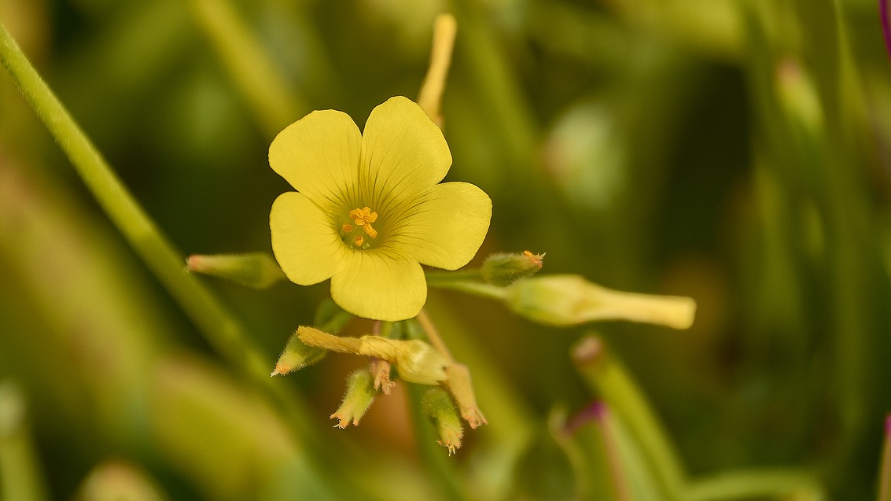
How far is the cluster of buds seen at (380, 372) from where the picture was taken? 14.8 centimetres
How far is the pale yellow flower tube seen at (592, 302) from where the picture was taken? 16.8 centimetres
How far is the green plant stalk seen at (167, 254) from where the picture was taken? 16.2 centimetres
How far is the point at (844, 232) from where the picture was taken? 18.7 centimetres
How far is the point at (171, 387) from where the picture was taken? 21.5 centimetres
